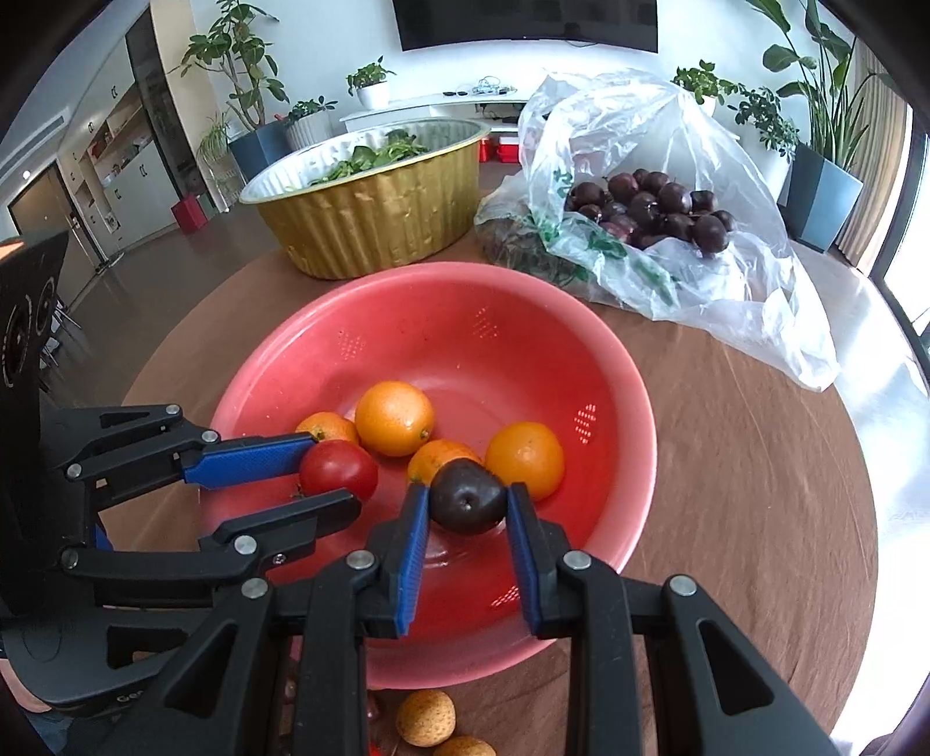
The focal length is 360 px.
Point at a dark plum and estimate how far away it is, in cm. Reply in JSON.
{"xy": [467, 503], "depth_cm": 11.1}
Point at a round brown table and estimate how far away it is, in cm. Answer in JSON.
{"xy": [756, 466], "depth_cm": 15.7}
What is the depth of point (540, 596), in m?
0.070
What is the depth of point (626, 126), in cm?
19.6
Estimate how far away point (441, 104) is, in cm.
131.8
